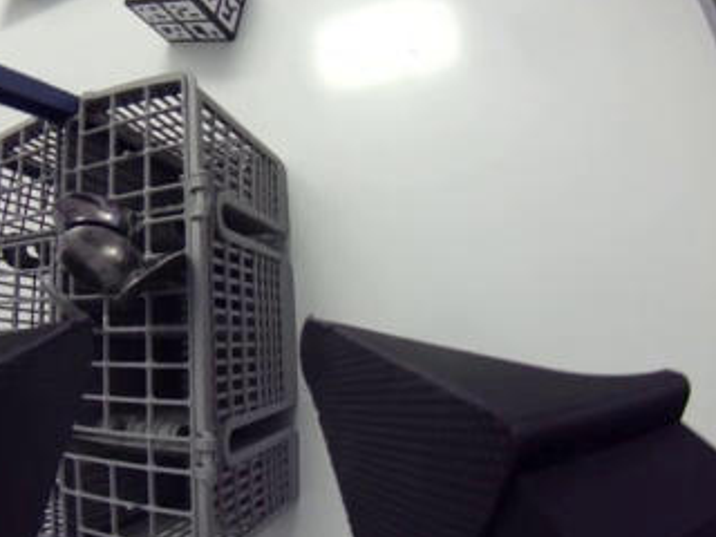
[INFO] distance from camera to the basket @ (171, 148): 19.4 cm
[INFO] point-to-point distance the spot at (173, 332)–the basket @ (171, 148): 7.6 cm
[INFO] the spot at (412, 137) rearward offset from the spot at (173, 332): 11.1 cm
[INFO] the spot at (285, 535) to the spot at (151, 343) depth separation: 9.8 cm
